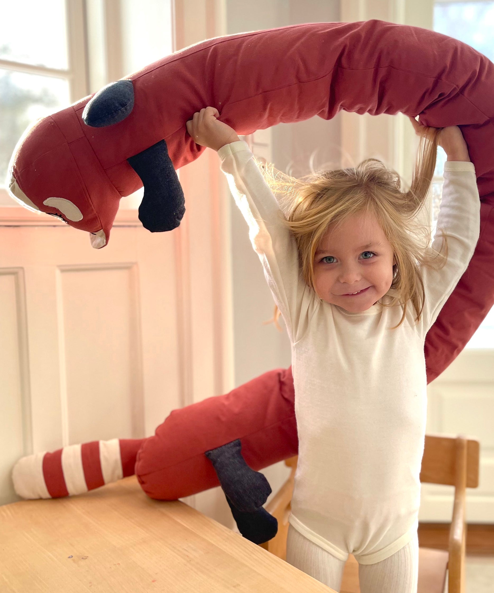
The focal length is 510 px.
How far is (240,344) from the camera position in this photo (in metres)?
1.43

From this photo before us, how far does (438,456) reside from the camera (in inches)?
43.8

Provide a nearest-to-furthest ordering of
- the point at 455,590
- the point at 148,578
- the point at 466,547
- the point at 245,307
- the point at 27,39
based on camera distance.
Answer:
the point at 148,578 < the point at 455,590 < the point at 27,39 < the point at 245,307 < the point at 466,547

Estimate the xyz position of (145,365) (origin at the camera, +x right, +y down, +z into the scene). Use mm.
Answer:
(-236, 161, 1188)

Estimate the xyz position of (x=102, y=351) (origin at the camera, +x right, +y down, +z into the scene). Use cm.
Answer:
(-32, 12, 113)

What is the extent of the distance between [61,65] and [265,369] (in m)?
0.99

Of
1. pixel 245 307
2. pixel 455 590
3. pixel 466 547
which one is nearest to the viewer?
pixel 455 590

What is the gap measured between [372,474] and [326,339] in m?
0.22

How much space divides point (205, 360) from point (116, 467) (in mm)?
340

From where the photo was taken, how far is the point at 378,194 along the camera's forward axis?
797mm

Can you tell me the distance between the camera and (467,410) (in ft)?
5.71

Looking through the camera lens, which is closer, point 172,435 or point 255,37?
point 255,37

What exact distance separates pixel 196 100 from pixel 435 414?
1428mm

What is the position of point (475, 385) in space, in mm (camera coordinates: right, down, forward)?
(778, 302, 1733)

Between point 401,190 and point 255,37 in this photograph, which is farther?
point 401,190

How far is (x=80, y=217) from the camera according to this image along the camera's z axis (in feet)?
2.44

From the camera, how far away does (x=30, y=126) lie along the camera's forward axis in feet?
2.40

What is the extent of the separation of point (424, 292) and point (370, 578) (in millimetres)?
462

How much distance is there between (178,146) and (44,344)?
0.52 meters

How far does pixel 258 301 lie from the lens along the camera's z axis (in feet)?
4.97

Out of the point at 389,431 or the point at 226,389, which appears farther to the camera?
the point at 226,389

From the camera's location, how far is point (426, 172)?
2.73ft

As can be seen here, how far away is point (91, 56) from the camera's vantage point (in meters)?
1.24
